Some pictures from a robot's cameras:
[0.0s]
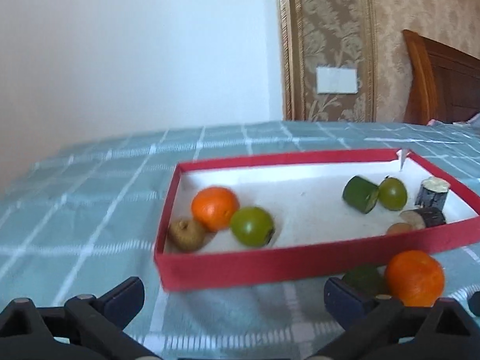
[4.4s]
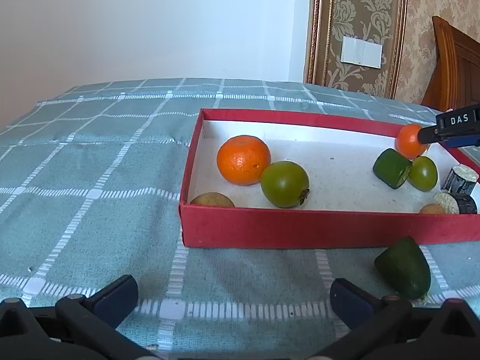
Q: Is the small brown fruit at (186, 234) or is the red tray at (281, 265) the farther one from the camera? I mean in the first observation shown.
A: The small brown fruit
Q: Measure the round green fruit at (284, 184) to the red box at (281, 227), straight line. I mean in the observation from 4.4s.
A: 4.3 cm
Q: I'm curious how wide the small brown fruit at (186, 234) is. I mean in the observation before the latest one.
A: 3.4 cm
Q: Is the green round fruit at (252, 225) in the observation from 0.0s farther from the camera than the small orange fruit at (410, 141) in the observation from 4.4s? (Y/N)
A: N
